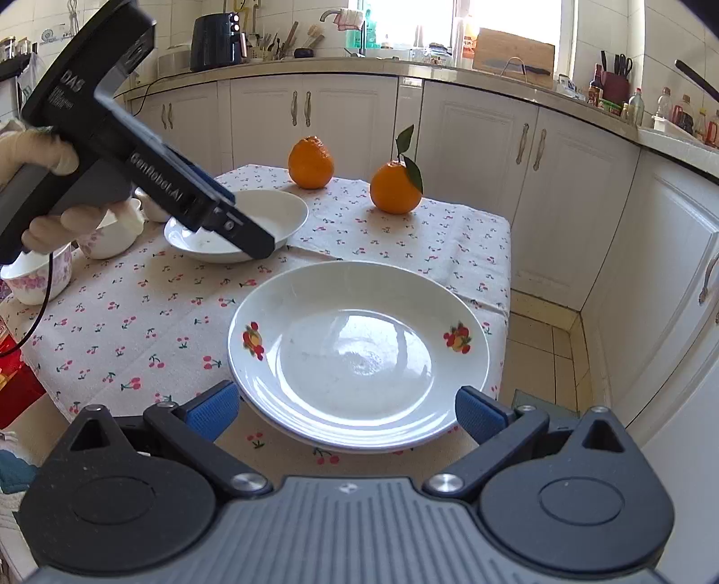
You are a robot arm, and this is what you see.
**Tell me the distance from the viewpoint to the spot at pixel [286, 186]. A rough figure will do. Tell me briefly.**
I'd say 58 centimeters.

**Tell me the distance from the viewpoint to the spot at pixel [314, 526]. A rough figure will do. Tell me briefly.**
I'd say 4 centimeters.

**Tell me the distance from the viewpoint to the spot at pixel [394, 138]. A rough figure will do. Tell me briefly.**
I'd say 106 centimeters.

